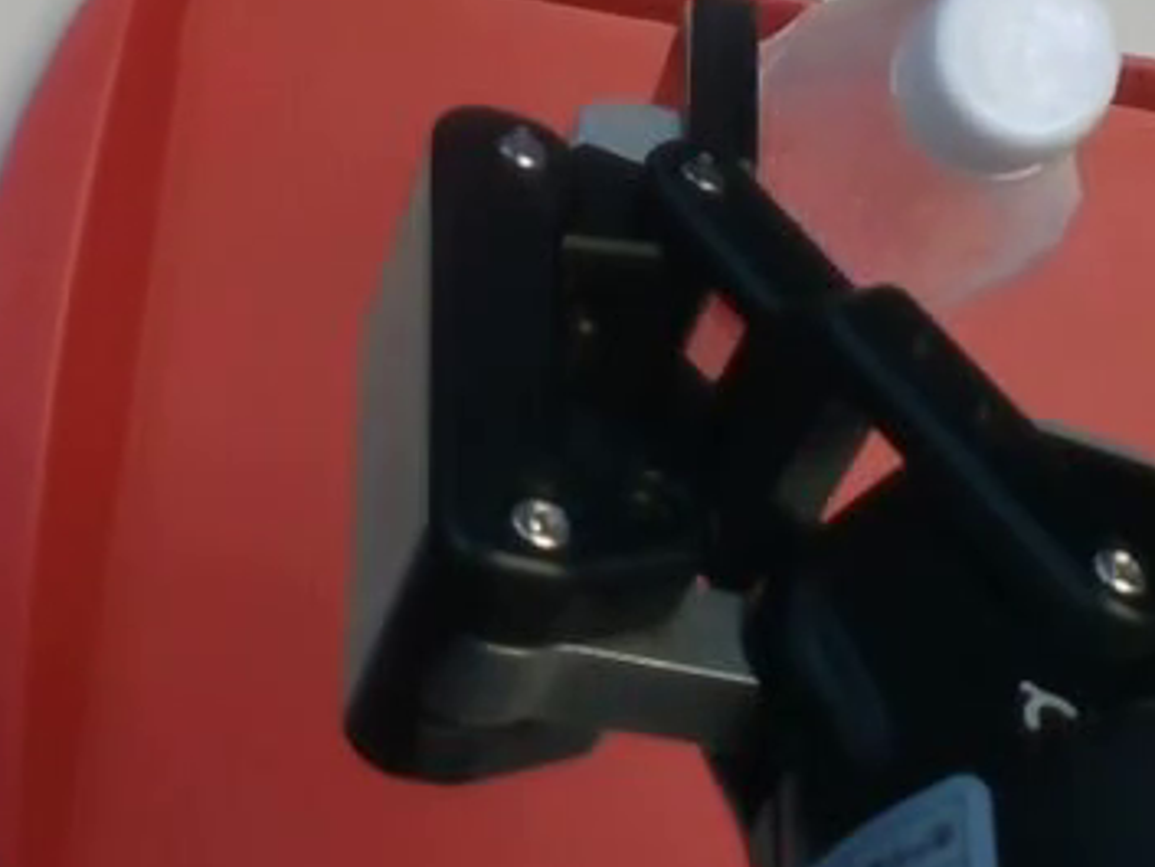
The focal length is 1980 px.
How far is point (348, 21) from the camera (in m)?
0.51
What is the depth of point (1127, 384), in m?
0.55
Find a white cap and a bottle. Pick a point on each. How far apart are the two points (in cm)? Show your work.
White cap: pixel (1009, 67), depth ≈ 30.9 cm
Bottle: pixel (927, 106), depth ≈ 31.2 cm
Offset in the image plane ≈ 1.4 cm
Depth offset = 31.2 - 30.9 = 0.3 cm
Total distance = √(offset in the image plane² + depth offset²) = √(1.4² + 0.3²) = 1.4 cm
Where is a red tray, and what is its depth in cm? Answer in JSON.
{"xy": [142, 515], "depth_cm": 48.3}
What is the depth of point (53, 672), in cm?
46.3
